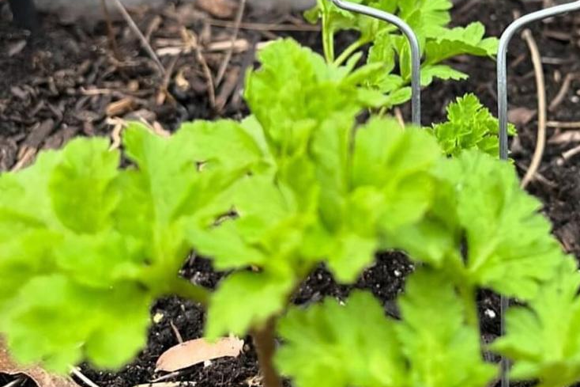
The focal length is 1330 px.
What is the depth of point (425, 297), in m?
0.363
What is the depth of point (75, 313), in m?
0.346
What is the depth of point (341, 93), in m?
0.377
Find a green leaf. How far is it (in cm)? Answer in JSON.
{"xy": [441, 358], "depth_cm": 35.1}
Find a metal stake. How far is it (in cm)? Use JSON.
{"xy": [503, 133], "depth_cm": 45.6}
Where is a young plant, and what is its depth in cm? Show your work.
Location: (394, 43)
Opposite edges: (305, 13), (493, 58)
Size in pixels = sqrt((493 - 305)**2 + (58 - 13)**2) = 193 px
Physical size ~ 7.2 cm
Distance = focal length * physical size / size in pixels = 1330 * 7.2 / 193 = 49.6 cm
